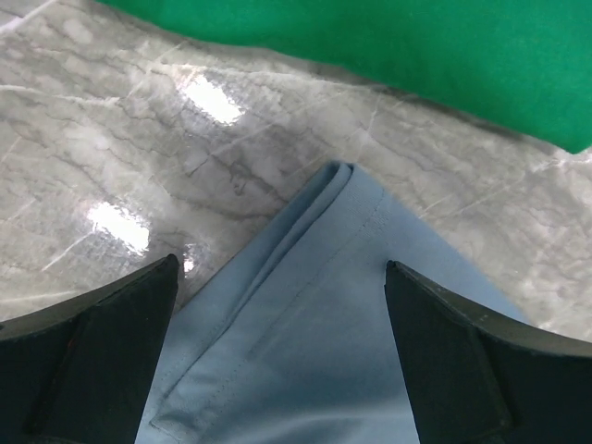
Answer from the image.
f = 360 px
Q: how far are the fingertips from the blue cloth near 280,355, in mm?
Around 43 millimetres.
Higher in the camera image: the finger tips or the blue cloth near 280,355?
The finger tips.
